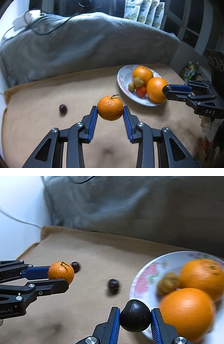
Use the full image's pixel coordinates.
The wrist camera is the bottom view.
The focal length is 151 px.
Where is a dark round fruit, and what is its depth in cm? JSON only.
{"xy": [135, 319], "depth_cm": 11.1}
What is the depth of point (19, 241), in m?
0.393
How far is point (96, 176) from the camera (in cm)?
27.0
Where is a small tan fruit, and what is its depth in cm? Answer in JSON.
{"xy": [168, 285], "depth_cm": 19.4}
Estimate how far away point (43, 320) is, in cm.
23.7
